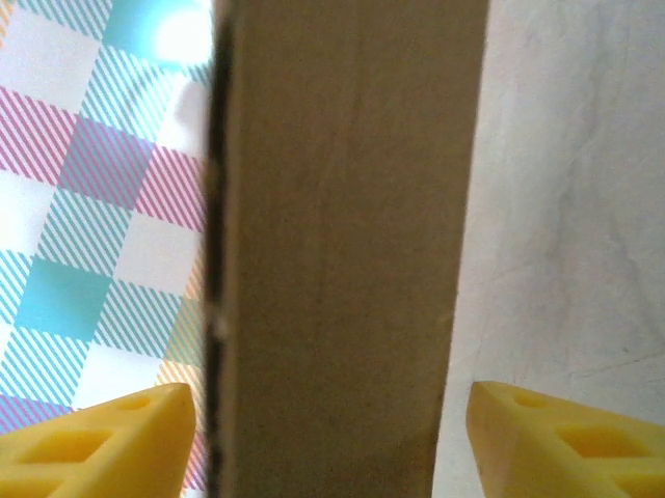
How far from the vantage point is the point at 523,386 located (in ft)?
0.660

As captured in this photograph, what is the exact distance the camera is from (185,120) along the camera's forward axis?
501 millimetres

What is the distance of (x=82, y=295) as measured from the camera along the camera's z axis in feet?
1.641

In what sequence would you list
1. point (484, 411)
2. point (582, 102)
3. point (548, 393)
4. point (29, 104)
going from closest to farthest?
point (484, 411)
point (548, 393)
point (582, 102)
point (29, 104)

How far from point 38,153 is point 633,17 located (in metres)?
0.555

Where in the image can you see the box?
[344, 249]

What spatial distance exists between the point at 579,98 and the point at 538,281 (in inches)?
4.20

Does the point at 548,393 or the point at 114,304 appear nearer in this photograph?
the point at 548,393

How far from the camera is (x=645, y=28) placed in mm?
200

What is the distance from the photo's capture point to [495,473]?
0.081m

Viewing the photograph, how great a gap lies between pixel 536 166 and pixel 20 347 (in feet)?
1.909

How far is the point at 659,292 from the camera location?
0.157 metres

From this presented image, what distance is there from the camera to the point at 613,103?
20.4cm

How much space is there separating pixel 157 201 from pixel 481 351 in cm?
42.2

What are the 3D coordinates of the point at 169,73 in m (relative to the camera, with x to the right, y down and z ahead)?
(-0.189, -0.215, 0.490)

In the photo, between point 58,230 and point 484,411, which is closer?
point 484,411

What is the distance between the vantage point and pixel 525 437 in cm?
6.8

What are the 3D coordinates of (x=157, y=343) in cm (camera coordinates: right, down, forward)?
(-22.1, 12.2, 53.1)
